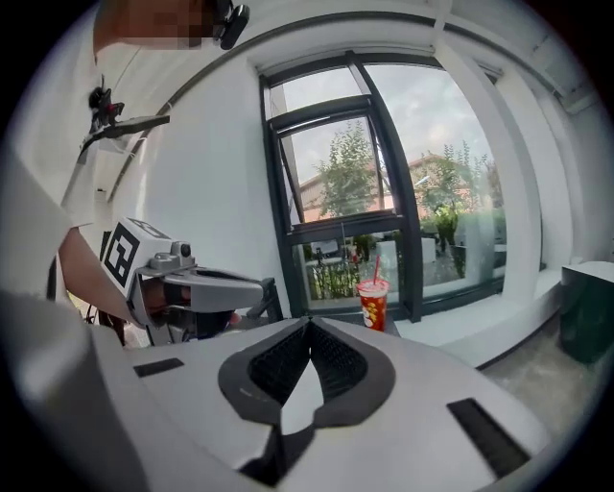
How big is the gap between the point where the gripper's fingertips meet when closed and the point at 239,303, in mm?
76

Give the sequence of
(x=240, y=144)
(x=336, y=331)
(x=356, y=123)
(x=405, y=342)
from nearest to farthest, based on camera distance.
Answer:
(x=405, y=342), (x=336, y=331), (x=240, y=144), (x=356, y=123)

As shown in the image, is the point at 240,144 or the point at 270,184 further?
the point at 270,184

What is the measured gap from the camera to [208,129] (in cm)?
63.6

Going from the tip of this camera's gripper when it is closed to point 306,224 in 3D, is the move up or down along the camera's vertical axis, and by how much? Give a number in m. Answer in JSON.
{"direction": "up", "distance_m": 0.194}

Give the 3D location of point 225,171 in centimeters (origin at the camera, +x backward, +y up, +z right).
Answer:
(-64.0, 39.9, -44.2)

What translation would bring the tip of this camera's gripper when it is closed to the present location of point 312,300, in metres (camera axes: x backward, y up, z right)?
(-0.961, -0.344, 0.017)

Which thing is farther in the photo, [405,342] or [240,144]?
[240,144]

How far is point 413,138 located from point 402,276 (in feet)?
3.110

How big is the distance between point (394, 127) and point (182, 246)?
1.060 meters

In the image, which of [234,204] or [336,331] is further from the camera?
[234,204]

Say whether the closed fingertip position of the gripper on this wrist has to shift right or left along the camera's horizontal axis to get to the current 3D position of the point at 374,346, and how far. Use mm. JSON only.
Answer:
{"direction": "right", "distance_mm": 39}

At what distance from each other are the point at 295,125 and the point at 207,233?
908 mm

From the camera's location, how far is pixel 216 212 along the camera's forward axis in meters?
0.659

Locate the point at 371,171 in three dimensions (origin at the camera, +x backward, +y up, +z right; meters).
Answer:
(-0.810, 0.482, 0.382)

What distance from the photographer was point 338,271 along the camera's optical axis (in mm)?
989

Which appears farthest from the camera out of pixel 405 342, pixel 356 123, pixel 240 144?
pixel 356 123

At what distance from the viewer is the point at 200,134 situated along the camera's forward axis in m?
0.647

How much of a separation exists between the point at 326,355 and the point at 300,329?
0.025 metres

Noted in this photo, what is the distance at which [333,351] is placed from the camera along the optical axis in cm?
7.8

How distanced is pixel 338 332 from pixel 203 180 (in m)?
0.933

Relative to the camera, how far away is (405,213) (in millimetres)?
703

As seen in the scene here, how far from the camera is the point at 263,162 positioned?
0.779 metres

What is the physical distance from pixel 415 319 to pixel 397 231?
1.850 feet

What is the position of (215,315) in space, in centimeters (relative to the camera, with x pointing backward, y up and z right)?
(-15.5, -8.6, -12.1)

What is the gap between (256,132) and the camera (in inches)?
28.24

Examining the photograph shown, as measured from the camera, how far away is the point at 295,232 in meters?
0.870
